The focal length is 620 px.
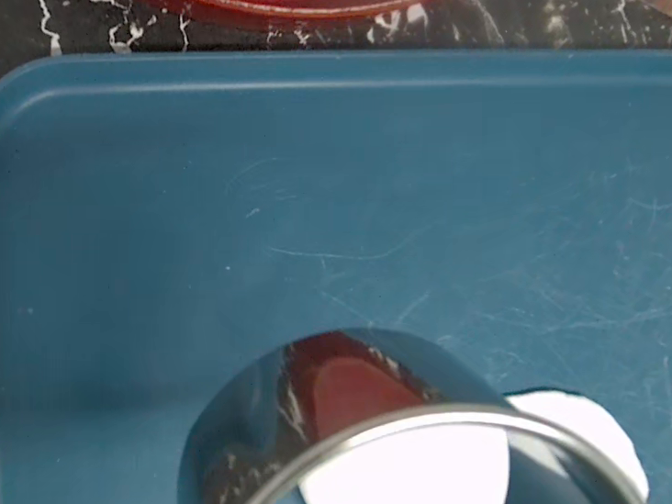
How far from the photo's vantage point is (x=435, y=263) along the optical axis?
0.244 m

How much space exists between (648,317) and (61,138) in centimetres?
23.2

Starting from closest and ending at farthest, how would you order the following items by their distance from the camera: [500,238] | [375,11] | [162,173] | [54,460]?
1. [54,460]
2. [162,173]
3. [375,11]
4. [500,238]

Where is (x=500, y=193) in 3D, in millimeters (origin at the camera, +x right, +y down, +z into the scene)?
(60, -22, 260)

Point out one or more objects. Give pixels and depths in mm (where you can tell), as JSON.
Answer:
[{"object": "dough", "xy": [595, 431]}, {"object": "ring cutter", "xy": [243, 441]}, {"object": "blue tray", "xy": [481, 209], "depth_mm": 255}]

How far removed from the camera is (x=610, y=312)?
0.875 ft

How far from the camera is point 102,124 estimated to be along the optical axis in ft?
0.677

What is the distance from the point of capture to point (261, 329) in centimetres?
21.4

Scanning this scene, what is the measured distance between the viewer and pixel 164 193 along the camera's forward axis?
0.210m

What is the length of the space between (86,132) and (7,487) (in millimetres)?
112

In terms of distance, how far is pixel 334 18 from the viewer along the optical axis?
254 millimetres

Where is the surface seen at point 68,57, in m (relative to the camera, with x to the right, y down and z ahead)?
(-0.094, -0.064, 0.199)

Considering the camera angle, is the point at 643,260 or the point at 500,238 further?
the point at 643,260

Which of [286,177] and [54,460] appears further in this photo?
[286,177]

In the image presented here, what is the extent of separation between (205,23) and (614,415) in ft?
0.674

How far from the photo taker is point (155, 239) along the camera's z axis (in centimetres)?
20.6

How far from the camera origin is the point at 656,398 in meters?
0.266

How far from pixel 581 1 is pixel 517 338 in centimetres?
15.2
